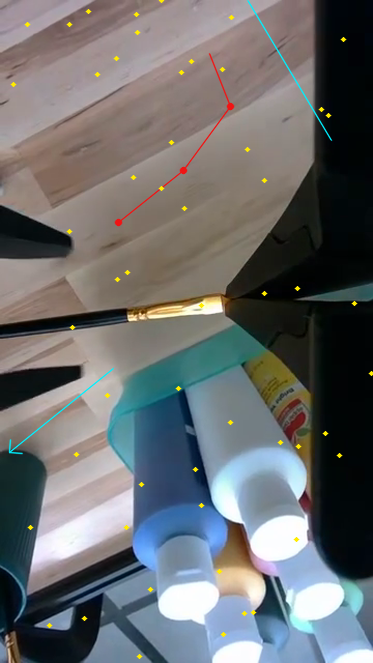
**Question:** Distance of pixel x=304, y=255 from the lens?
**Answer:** 6.2 cm.

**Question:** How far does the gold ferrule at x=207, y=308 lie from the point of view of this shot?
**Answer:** 10.6 cm.

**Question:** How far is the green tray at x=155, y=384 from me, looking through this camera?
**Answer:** 24.3 cm.

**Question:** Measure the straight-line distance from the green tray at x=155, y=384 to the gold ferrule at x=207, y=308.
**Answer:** 14.8 cm.

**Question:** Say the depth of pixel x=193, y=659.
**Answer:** 185.3 cm.

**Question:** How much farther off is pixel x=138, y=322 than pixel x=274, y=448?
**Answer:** 11.0 cm.

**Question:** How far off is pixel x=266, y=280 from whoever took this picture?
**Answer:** 7.7 cm.

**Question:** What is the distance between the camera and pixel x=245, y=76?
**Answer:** 22.2 cm.

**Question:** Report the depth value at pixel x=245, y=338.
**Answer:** 25.0 cm.

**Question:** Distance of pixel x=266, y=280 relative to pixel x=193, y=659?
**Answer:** 256.7 cm.

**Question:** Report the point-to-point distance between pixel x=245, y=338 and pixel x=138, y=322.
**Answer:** 8.6 cm.

